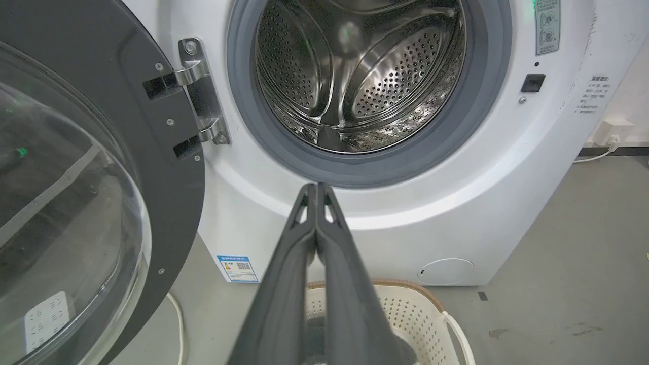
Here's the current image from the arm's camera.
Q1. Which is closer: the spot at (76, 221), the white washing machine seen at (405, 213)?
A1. the spot at (76, 221)

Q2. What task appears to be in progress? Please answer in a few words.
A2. Loading or unloading laundry

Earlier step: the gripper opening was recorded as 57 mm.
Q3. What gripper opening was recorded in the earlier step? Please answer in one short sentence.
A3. The recorded gripper opening was 57 mm.

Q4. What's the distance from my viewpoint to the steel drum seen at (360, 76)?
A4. 0.402 meters

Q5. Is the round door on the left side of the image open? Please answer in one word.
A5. Yes

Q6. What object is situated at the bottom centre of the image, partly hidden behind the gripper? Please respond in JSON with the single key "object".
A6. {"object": "laundry basket"}

